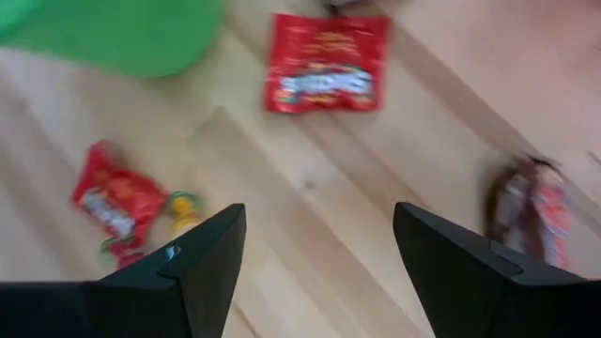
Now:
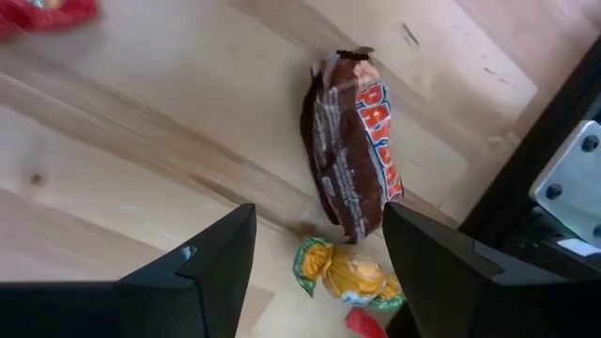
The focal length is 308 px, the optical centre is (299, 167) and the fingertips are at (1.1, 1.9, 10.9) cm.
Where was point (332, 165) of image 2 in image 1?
[503, 234]
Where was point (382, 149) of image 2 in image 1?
[556, 237]
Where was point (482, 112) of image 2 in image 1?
out of view
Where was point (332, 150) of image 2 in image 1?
[509, 226]
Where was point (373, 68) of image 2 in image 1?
[558, 174]
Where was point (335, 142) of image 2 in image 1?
[513, 220]
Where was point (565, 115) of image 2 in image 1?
out of view
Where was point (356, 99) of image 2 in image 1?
[538, 192]
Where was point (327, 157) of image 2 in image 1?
[503, 229]
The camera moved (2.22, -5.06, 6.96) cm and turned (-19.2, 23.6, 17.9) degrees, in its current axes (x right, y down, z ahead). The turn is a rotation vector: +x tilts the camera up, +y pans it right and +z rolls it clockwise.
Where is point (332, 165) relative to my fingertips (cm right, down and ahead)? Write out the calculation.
Match in image 1: (503, 234)
Lens distortion: small
Without the rotation = (503, 234) rotated by (19.2, -23.6, -17.9) degrees = (349, 89)
Shift in y = 89 - 165 = -76 px
Pixels from centre = 89 - 167 = -78 px
Depth = (focal length * move down - pixels from centre * move ahead) / shift = (308 * (-5.06) - (-78) * 6.96) / (-76) = (-1558.48 - (-542.88)) / (-76) = -1015.6 / (-76) = 13.4 cm
Right of the camera = (x - centre x) * depth / focal length = (332 - 299) * 13.4 / 308 = 1.4 cm
Down from the camera = (y - centre y) * depth / focal length = (165 - 167) * 13.4 / 308 = -0.1 cm
Offset = (right, down, depth) - fingertips = (1.4, -0.1, 13.4) - (1.1, 1.9, 10.9) = (0.3, -2.0, 2.5) cm
Would closing now pinch that exact spot? no
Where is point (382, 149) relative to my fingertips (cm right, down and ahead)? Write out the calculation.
Match in image 1: (556, 237)
Lens distortion: small
Without the rotation = (556, 237) rotated by (19.2, -23.6, -17.9) degrees = (384, 80)
Shift in y = 80 - 149 = -69 px
Pixels from centre = 80 - 167 = -87 px
Depth = (focal length * move down - pixels from centre * move ahead) / shift = (308 * (-5.06) - (-87) * 6.96) / (-69) = (-1558.48 - (-605.52)) / (-69) = -952.96 / (-69) = 13.8 cm
Right of the camera = (x - centre x) * depth / focal length = (382 - 299) * 13.8 / 308 = 3.7 cm
Down from the camera = (y - centre y) * depth / focal length = (149 - 167) * 13.8 / 308 = -0.8 cm
Offset = (right, down, depth) - fingertips = (3.7, -0.8, 13.8) - (1.1, 1.9, 10.9) = (2.6, -2.7, 2.9) cm
Would closing now pinch that exact spot? no
